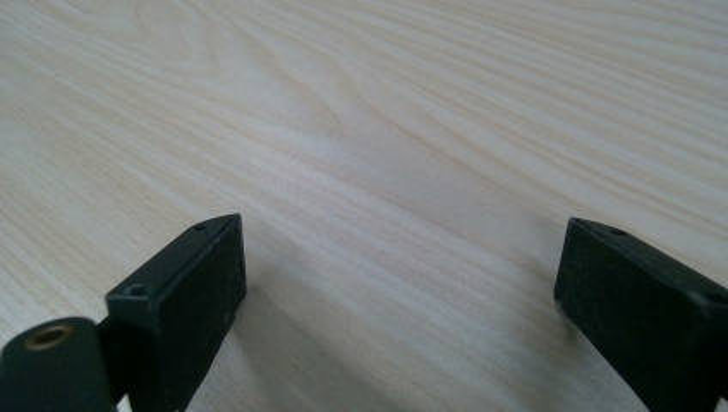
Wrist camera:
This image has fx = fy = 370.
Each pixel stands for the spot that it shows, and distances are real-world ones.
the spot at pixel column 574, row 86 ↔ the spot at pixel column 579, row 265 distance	87 mm
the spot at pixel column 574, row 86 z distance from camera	139 mm
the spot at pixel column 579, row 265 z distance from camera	81 mm
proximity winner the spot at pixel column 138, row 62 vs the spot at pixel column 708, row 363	the spot at pixel column 708, row 363
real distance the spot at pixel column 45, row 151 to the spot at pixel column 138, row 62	47 mm
